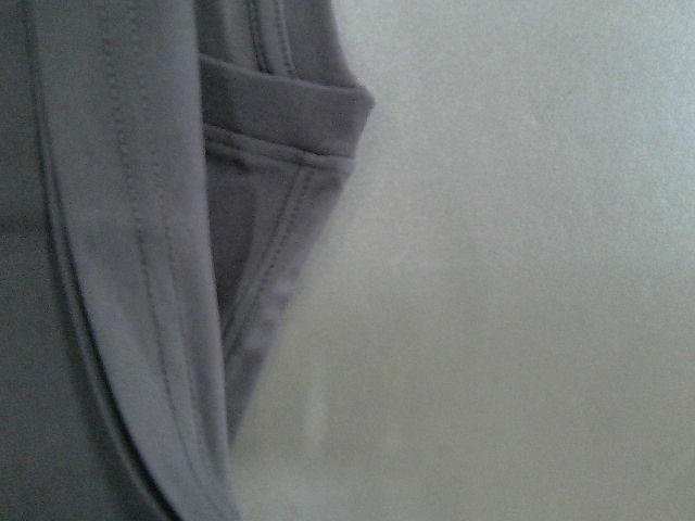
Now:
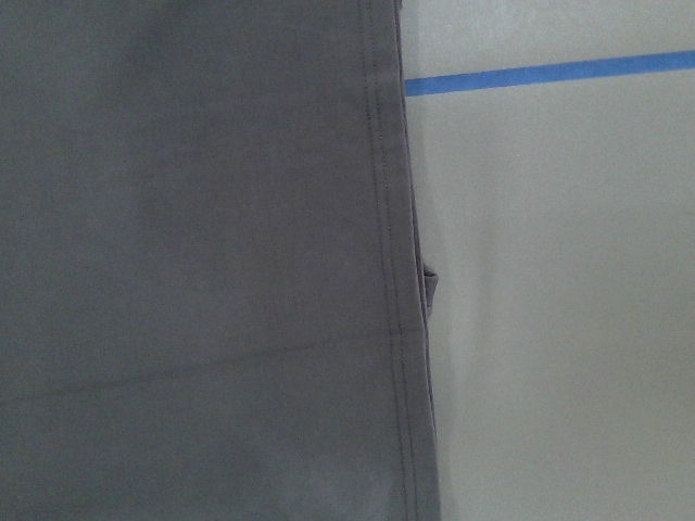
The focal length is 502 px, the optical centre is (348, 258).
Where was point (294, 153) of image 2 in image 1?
out of view
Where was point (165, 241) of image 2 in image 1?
out of view
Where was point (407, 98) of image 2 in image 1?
out of view
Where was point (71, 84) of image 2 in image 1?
out of view
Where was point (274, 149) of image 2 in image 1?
out of view
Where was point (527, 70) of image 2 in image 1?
out of view
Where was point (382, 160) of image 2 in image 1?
out of view
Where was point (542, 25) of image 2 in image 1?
out of view
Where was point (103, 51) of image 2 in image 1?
out of view
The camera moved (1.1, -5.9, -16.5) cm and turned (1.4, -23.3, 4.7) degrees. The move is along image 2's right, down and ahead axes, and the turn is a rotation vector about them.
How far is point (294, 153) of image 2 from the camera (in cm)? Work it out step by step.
Match in image 1: out of view, so can't triangulate
Estimated depth ≈ 30.6 cm
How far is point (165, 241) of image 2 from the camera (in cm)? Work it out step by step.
Match in image 1: out of view, so can't triangulate
Estimated depth ≈ 31.6 cm
